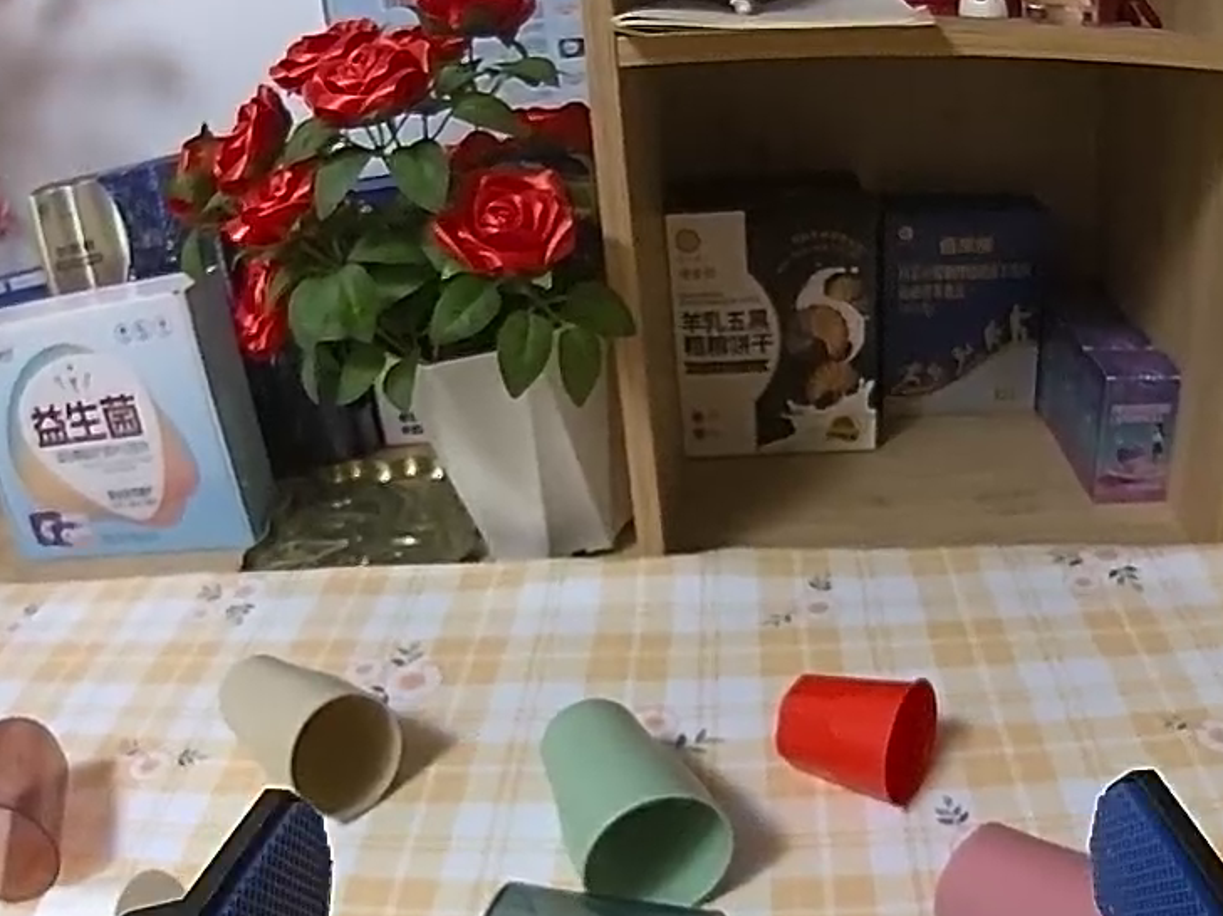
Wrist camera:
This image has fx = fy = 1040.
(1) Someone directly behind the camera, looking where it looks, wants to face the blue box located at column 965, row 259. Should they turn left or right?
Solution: right
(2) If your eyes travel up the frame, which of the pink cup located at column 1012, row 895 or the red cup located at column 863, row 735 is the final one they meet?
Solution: the red cup
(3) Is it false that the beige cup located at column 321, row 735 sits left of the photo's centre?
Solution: no
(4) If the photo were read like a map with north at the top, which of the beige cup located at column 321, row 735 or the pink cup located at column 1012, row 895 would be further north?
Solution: the beige cup
